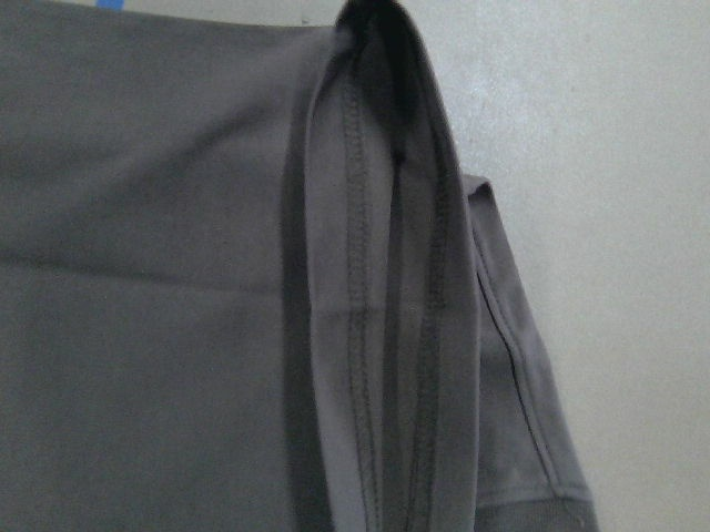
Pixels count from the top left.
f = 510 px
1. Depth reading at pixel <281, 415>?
Roughly 17.2 centimetres.
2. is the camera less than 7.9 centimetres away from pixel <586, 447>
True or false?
false
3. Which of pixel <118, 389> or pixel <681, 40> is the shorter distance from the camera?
Pixel <118, 389>, I think.
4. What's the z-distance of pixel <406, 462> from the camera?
Its depth is about 17.3 centimetres.
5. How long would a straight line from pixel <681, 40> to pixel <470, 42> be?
That's roughly 9.3 centimetres.
